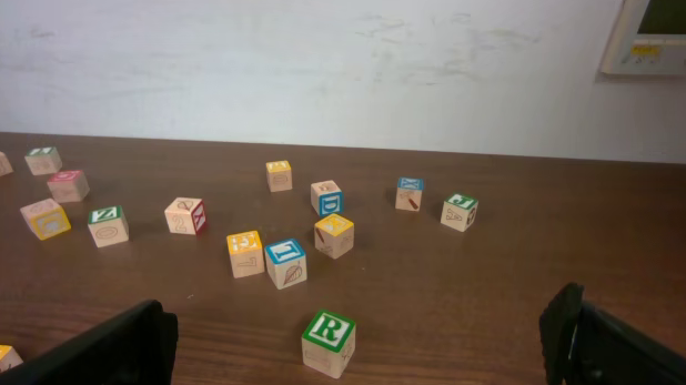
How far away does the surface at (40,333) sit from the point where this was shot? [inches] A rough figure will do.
11 in

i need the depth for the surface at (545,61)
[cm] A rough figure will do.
54 cm

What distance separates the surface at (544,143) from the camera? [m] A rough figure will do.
0.60 m

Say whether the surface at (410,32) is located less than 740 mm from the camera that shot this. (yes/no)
yes

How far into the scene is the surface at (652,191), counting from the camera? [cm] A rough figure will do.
51 cm

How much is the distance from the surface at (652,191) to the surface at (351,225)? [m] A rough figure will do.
0.46 m

